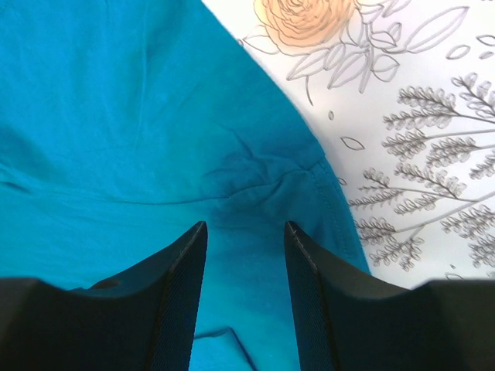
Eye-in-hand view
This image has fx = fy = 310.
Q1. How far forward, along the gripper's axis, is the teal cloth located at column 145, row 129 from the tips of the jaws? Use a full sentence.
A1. Only counting the approach direction, the teal cloth located at column 145, row 129 is forward of the fingertip plane by 4.4 cm.

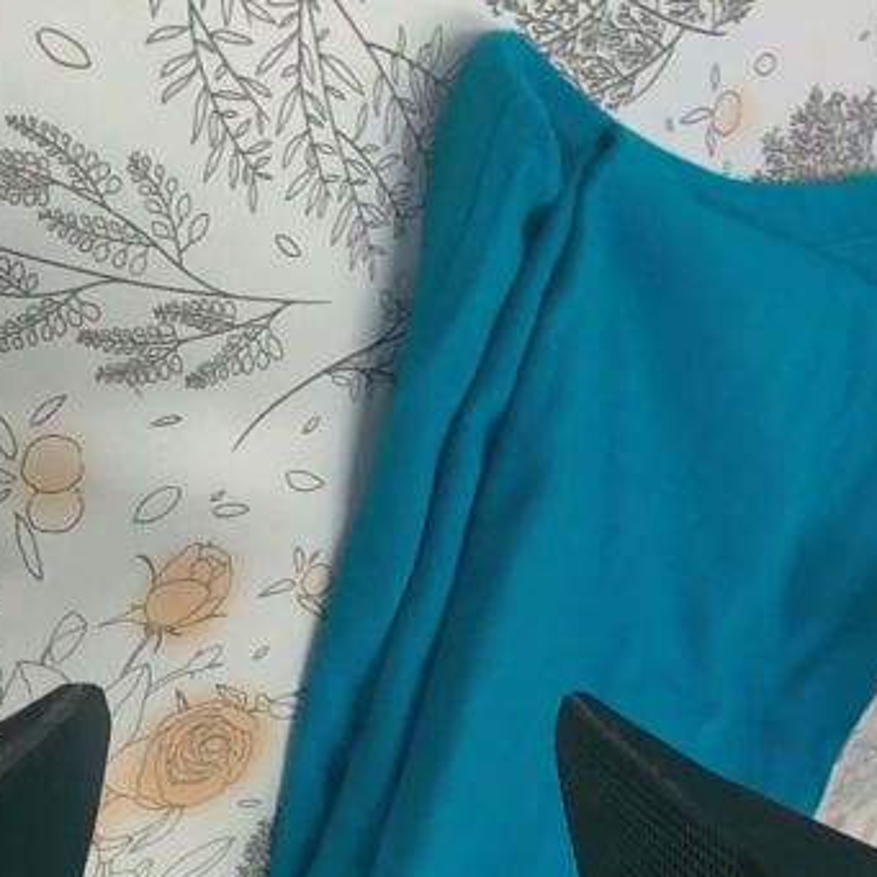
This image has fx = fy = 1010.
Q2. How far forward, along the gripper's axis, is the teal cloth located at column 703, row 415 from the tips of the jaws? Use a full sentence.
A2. Only counting the approach direction, the teal cloth located at column 703, row 415 is forward of the fingertip plane by 9.3 cm.

